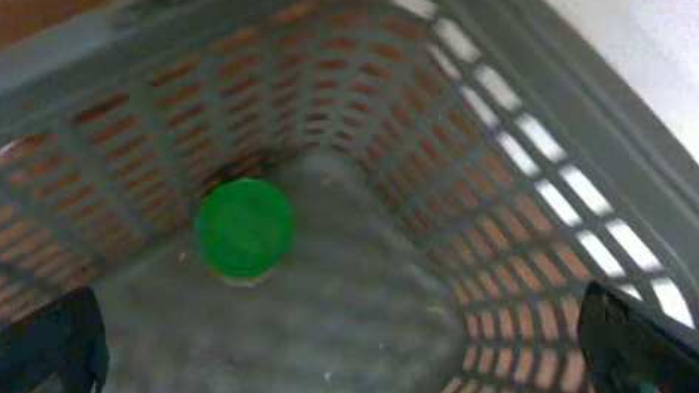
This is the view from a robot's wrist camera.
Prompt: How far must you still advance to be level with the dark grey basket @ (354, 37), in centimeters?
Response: Roughly 22.3 centimeters.

